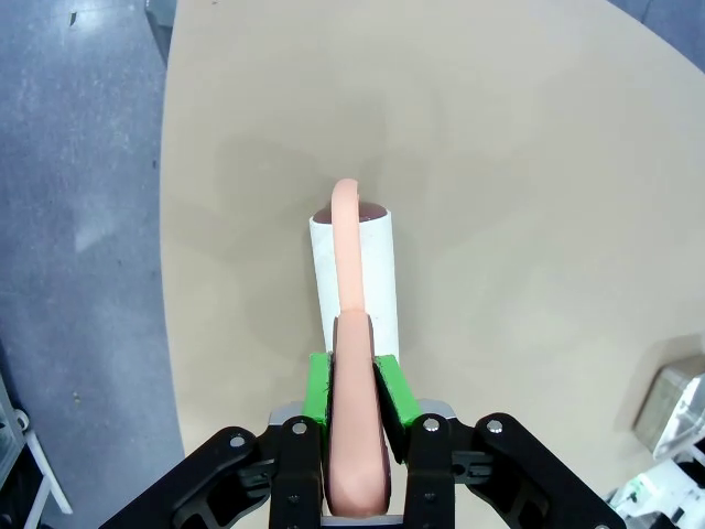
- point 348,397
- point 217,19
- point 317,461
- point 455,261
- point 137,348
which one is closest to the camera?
point 317,461

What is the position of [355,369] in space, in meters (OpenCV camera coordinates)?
(0.002, 0.035, 0.137)

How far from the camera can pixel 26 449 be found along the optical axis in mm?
1094

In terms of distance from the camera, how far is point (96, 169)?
948 mm

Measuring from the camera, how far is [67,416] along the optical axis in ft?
3.74

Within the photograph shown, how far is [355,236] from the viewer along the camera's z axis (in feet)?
0.56

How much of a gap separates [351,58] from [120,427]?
146.2cm

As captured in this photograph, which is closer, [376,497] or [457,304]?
[376,497]

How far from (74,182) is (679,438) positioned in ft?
4.82

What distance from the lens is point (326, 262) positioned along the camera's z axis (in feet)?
0.62

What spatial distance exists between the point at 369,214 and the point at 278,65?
10.3 centimetres

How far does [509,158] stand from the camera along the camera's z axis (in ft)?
0.84

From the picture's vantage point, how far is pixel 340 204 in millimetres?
170

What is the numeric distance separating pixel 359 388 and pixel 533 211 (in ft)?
0.69

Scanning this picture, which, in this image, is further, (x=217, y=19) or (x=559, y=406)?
(x=559, y=406)

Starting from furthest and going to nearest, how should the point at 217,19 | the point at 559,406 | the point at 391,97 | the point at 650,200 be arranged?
the point at 559,406
the point at 650,200
the point at 391,97
the point at 217,19

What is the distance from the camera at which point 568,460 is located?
386 millimetres

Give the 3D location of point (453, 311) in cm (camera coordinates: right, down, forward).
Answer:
(7.4, 2.9, 28.0)

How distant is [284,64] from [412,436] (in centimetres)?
20.1

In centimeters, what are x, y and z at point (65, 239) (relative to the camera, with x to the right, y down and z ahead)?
(-85.0, -9.3, 98.0)

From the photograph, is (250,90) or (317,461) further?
(250,90)

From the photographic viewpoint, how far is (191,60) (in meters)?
0.19

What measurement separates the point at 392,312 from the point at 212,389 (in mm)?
139
